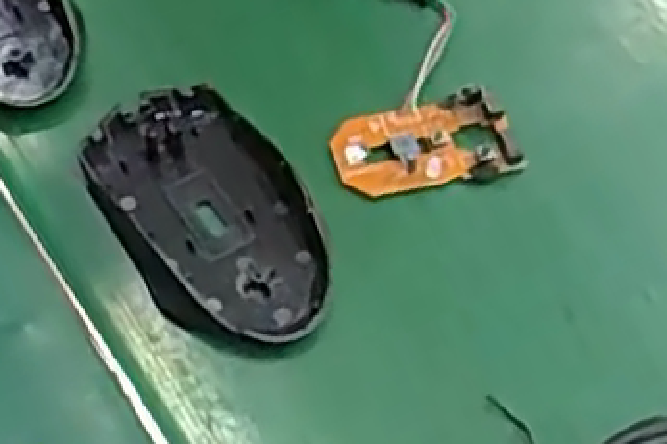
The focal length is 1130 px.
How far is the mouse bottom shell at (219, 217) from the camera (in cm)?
40.3
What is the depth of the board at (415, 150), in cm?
42.4
